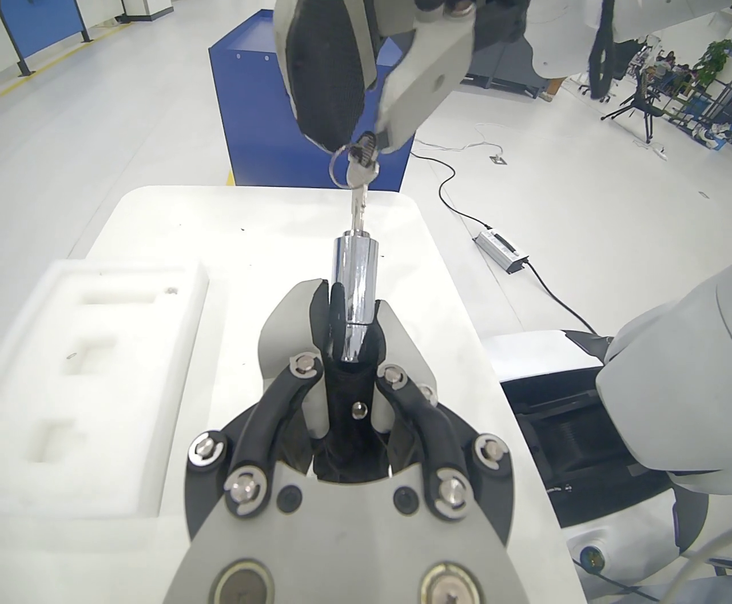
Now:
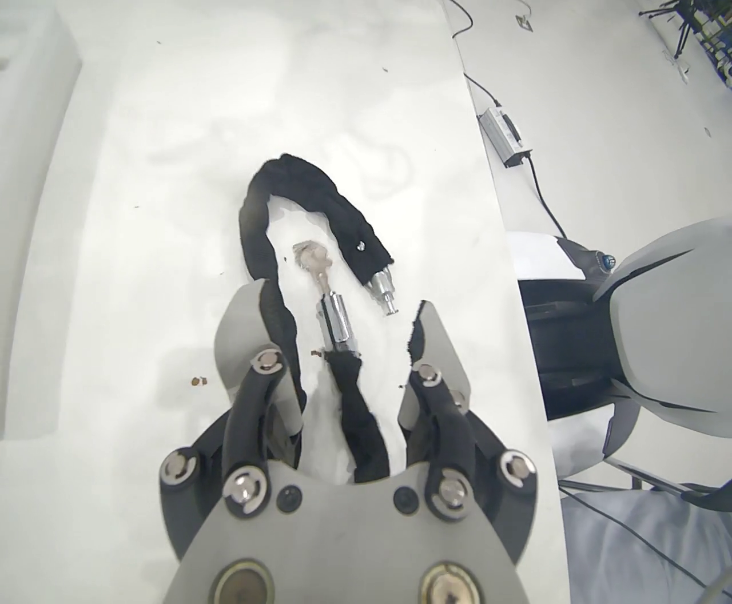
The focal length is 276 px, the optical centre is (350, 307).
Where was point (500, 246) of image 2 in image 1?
[481, 359]
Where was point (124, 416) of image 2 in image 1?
hidden
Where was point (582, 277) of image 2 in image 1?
[599, 363]
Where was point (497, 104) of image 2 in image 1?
[488, 227]
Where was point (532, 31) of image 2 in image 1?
[506, 164]
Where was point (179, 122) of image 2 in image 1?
[263, 311]
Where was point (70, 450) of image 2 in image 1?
hidden
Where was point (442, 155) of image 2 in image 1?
[427, 302]
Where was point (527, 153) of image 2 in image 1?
[525, 259]
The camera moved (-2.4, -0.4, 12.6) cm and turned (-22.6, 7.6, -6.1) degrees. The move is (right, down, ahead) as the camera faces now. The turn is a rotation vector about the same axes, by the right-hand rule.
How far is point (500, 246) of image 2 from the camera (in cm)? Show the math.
Match in image 1: (481, 359)
Lens distortion: small
With the camera's turn undone = (481, 359) rotated by (22.6, -7.6, 6.1) degrees = (438, 260)
Disparity in x = 438 − 500 = -62 px
Pixels from centre = 438 − 350 = 88 px
Depth = (focal length × move right − pixels from centre × move ahead) ÷ disparity = (276 × (-2.4) − 88 × 12.6) ÷ (-62) = (-662.4 − 1108.8) ÷ (-62) = -1771.2 ÷ (-62) = 28.6 cm
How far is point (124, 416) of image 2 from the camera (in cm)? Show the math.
Match in image 1: hidden, so can't triangulate
Depth ≈ 16.0 cm
